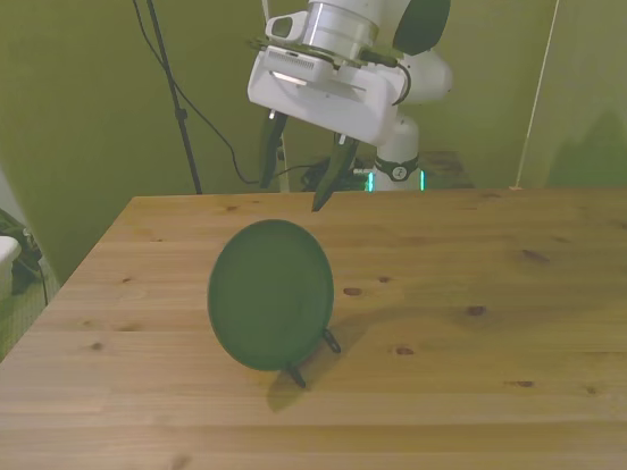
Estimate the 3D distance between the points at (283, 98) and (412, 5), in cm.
20.1
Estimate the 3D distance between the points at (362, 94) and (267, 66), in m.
0.142
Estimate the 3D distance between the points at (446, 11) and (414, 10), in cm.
4.8
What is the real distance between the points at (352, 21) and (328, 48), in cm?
3.8
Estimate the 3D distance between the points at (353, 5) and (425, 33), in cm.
13.1
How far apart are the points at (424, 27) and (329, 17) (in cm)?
14.5
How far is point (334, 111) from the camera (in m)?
0.510
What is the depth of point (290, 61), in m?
0.539
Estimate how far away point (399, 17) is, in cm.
55.9
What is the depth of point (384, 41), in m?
0.593
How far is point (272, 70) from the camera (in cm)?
55.3
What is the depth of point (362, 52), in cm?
50.0
